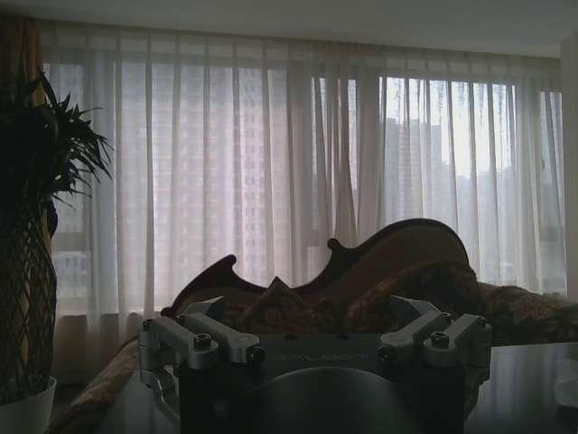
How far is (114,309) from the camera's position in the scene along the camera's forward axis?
231.5 cm

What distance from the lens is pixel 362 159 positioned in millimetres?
2607

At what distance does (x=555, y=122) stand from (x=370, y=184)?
163.8 cm

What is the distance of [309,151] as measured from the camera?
2.527m

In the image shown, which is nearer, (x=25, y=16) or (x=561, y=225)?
(x=25, y=16)

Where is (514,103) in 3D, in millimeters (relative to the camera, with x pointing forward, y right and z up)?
(2814, 1790, 925)

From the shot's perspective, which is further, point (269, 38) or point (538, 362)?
point (269, 38)

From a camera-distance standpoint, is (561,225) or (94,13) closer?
(94,13)

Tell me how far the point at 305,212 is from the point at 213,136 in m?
0.824

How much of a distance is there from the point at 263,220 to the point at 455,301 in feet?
4.306

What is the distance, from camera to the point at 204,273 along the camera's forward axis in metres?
1.820

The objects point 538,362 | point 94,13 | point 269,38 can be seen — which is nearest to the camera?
point 538,362

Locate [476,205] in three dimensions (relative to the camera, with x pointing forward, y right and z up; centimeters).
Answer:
(272.1, 143.3, 10.6)

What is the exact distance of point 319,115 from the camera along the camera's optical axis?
2.542 m

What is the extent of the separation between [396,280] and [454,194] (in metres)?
1.315

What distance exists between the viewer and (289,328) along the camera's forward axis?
4.859 feet

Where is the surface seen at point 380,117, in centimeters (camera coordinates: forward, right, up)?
(263.8, 67.2, 75.5)

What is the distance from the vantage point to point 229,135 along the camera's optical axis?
244.1 centimetres

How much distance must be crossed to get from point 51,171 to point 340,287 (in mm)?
1486

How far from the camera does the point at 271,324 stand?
1.485 m

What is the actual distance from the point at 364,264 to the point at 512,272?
5.311ft

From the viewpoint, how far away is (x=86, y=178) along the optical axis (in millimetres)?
2278

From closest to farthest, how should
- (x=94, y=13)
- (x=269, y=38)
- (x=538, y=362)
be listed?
(x=538, y=362), (x=94, y=13), (x=269, y=38)
